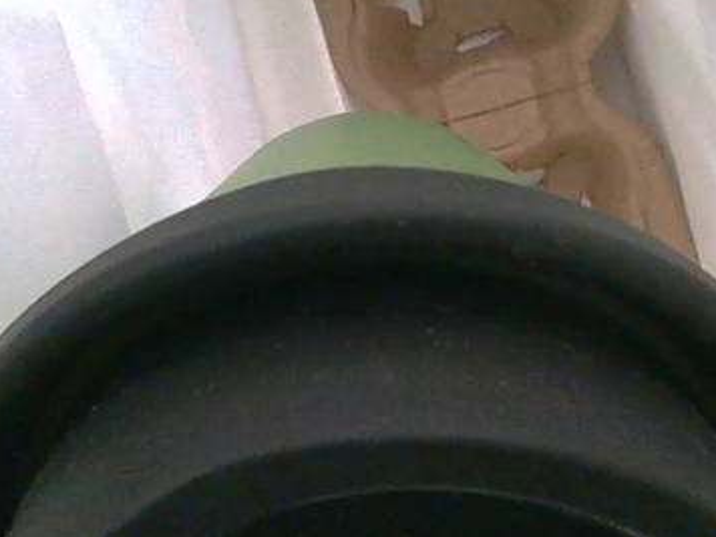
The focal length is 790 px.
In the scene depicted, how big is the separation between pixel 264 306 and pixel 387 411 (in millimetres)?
15

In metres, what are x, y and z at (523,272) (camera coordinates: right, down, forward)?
(0.013, 0.000, 0.060)

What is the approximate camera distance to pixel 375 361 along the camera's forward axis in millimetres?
54

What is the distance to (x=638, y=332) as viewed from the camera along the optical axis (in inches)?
2.51

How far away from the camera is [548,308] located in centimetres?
6.2

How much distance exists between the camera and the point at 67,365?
0.209 feet

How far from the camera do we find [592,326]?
0.206 ft

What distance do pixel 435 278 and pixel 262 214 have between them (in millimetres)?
14

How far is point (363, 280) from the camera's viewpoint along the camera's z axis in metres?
0.061

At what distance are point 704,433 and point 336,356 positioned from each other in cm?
3.0

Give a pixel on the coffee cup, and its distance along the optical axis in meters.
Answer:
(387,395), 0.051 meters

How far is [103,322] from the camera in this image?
0.062m

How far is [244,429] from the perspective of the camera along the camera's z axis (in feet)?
0.168

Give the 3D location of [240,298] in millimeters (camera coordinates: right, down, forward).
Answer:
(-9, 2, 62)
